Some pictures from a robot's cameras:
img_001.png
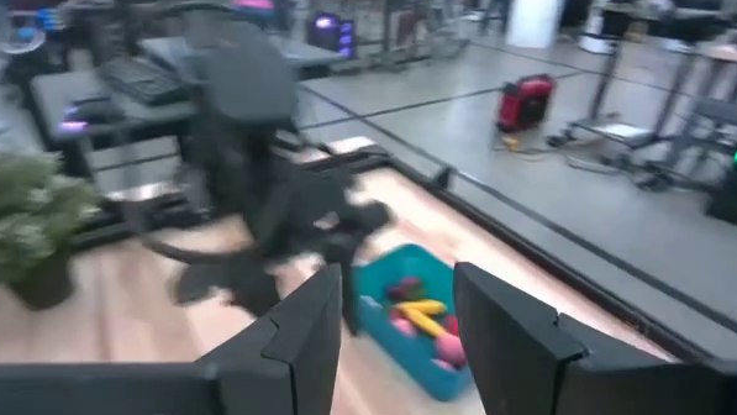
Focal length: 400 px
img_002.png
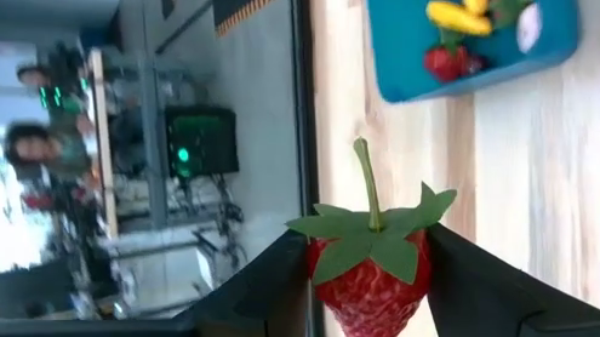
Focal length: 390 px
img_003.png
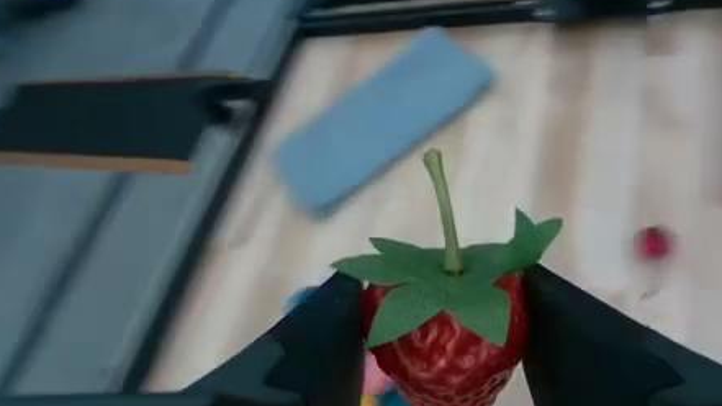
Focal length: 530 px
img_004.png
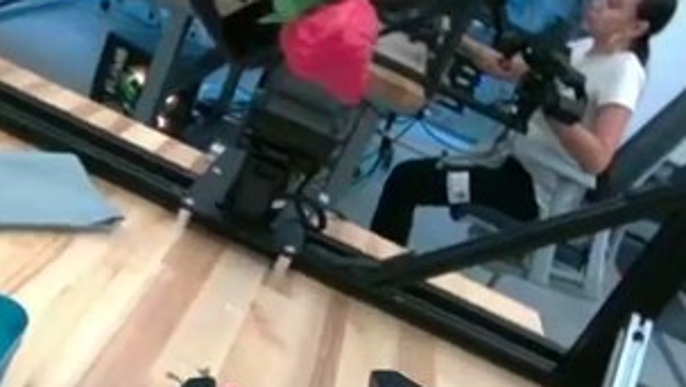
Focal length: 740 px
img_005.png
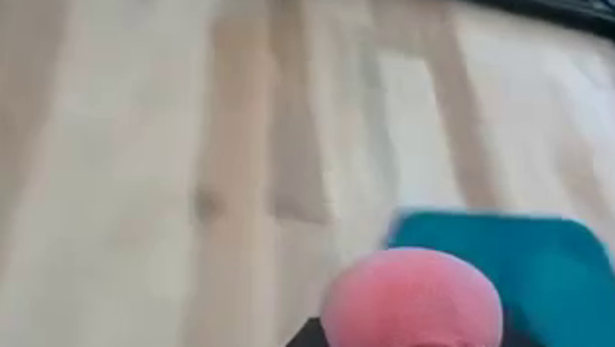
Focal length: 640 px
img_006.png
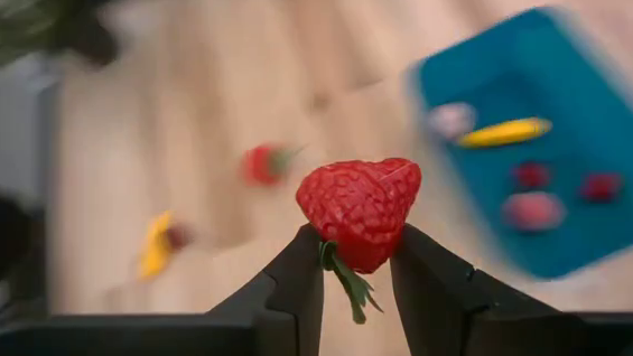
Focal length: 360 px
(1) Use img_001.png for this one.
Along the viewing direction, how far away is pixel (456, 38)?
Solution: 5.58 metres
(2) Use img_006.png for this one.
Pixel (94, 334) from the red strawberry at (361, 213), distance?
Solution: 0.06 metres
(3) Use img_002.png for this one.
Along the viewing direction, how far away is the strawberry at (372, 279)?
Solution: 0.09 metres
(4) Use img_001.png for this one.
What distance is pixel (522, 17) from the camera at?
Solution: 5.41 metres
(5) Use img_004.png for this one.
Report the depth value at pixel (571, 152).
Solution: 2.18 metres
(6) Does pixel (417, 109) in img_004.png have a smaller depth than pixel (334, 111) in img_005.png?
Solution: nope
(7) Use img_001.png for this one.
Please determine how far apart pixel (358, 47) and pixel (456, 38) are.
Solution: 1.43 metres
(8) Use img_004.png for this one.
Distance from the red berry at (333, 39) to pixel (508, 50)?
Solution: 1.99 metres
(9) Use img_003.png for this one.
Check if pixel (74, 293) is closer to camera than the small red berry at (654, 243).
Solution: nope
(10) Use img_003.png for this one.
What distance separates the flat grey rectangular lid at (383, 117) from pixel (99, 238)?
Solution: 1.73 metres
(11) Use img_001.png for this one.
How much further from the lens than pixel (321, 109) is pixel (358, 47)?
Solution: 1.24 metres
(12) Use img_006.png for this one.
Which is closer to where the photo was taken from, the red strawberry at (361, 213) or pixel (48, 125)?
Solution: the red strawberry at (361, 213)
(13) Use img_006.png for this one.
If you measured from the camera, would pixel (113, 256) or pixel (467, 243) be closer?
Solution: pixel (467, 243)
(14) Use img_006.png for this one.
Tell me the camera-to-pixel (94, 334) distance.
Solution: 0.04 metres
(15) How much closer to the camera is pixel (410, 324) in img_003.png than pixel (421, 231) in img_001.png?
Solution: 0.62 metres
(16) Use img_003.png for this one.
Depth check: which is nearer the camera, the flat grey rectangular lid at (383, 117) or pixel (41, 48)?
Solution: the flat grey rectangular lid at (383, 117)
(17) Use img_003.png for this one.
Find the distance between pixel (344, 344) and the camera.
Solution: 0.08 metres
